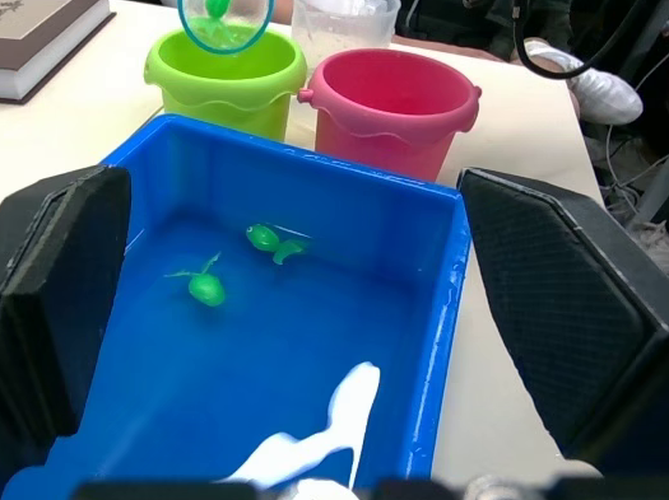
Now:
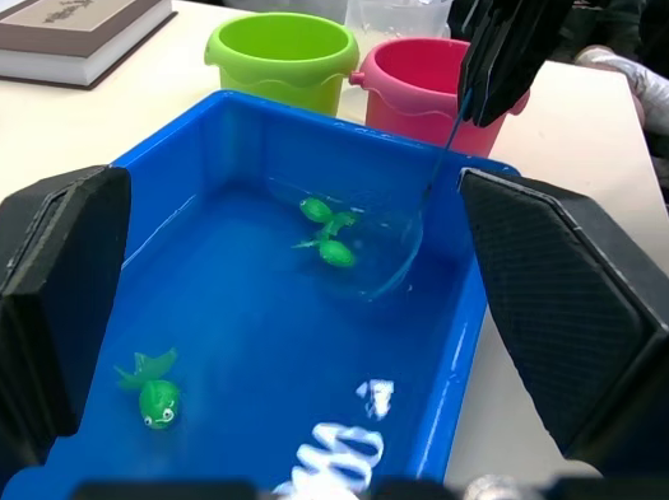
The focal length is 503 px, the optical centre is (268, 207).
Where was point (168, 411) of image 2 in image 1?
hidden
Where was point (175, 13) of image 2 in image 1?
[113, 14]
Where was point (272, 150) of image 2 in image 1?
[220, 178]
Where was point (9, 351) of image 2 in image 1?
on the gripper
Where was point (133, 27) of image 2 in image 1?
[67, 32]
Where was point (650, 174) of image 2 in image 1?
[591, 179]
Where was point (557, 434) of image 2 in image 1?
on the gripper
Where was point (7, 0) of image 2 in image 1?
out of view
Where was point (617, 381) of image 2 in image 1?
on the gripper
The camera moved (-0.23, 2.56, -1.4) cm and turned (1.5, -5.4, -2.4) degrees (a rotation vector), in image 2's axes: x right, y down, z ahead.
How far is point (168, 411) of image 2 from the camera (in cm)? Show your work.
Match in image 1: hidden, so can't triangulate
Depth ≈ 21.0 cm
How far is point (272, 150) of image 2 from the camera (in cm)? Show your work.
Match in image 1: (220, 178)
Lens distortion: small
Corrected for the turn = (220, 178) rotated by (-1.5, 5.4, 2.4) degrees = (269, 190)
Shift in y = 190 - 150 = 40 px
Pixels from centre = 190 - 207 = -17 px
Depth = (focal length * move down - pixels from centre * move ahead) / shift = (503 * 2.56 - (-17) * (-1.4)) / 40 = (1287.68 - 23.8) / 40 = 1263.88 / 40 = 31.6 cm
